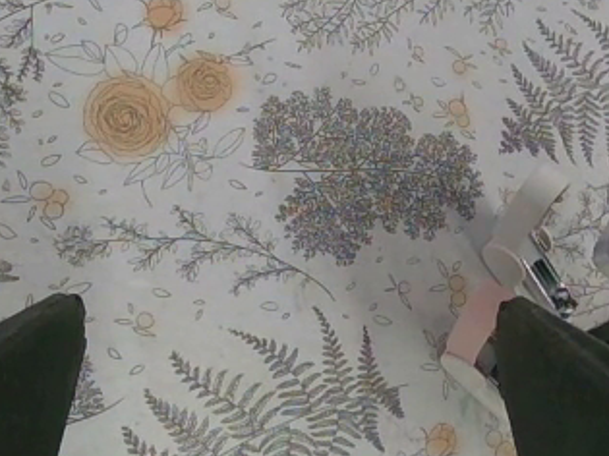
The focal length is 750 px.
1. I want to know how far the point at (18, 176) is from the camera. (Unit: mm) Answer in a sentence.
Relative to the camera, the point at (18, 176) sits at a depth of 322 millimeters.
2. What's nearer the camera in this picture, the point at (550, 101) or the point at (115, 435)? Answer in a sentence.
Of the point at (115, 435) and the point at (550, 101), the one nearer the lens is the point at (115, 435).
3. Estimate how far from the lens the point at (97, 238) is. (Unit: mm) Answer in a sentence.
Along the camera's viewing axis, the point at (97, 238) is 331 millimeters out.
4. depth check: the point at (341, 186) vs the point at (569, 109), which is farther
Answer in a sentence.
Of the point at (341, 186) and the point at (569, 109), the more distant from the viewpoint is the point at (569, 109).
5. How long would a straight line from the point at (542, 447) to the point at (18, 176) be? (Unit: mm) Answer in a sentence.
The point at (542, 447) and the point at (18, 176) are 263 millimeters apart.
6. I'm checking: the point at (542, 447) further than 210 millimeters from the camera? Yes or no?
no
